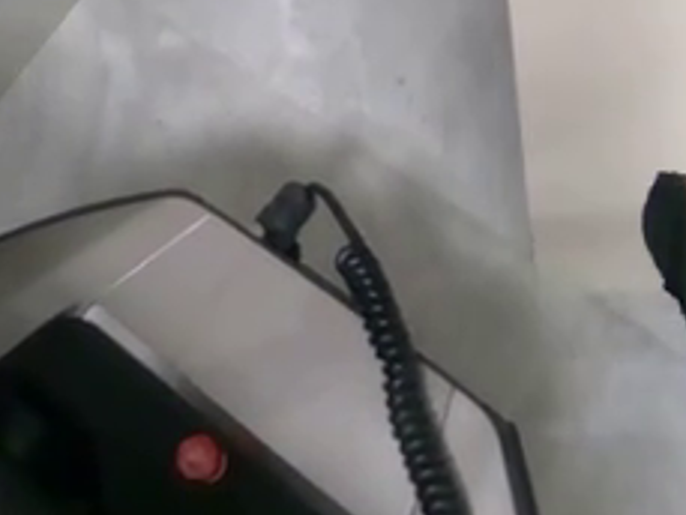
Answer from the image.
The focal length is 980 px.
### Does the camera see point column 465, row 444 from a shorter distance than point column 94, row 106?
yes

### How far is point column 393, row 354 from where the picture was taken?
approx. 54.8 cm

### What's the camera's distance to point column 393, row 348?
approx. 55.0 cm

